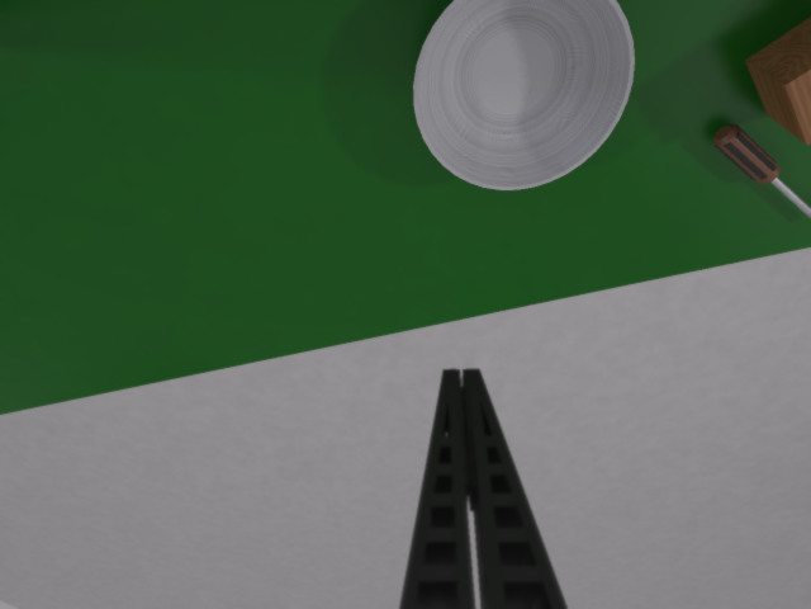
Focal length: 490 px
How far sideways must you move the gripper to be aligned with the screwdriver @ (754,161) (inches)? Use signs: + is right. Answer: 10.5
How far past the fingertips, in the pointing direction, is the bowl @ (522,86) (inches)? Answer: 12.3
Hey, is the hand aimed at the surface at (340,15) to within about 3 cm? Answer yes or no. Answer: no
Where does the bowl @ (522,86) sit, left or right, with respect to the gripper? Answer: right
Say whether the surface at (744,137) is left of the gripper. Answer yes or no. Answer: no
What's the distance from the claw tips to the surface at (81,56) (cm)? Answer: 42.2
